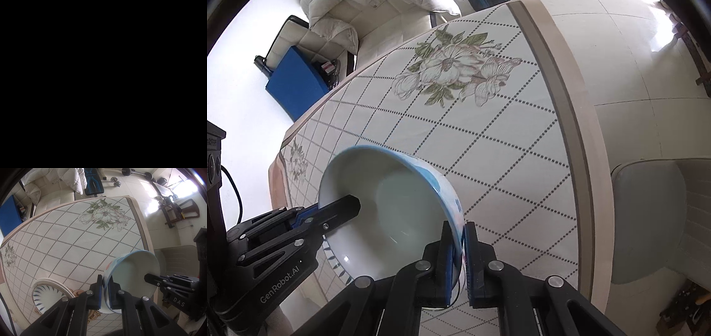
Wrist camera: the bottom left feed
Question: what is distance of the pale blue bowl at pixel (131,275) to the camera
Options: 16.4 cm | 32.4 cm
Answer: 16.4 cm

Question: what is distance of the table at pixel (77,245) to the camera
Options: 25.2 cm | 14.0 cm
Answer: 25.2 cm

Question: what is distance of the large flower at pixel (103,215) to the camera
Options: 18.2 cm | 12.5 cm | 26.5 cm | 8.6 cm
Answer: 26.5 cm

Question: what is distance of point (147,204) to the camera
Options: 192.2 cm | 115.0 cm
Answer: 115.0 cm

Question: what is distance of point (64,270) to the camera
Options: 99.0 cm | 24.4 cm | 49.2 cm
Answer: 24.4 cm

